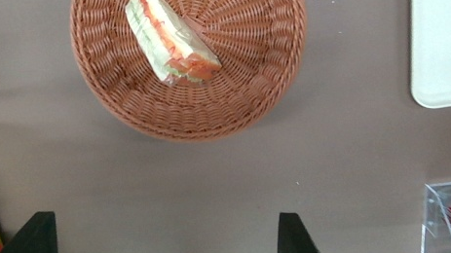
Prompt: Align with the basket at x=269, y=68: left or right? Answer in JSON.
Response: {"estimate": "right"}

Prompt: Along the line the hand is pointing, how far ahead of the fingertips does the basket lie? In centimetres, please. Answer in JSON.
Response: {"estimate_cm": 35.2}

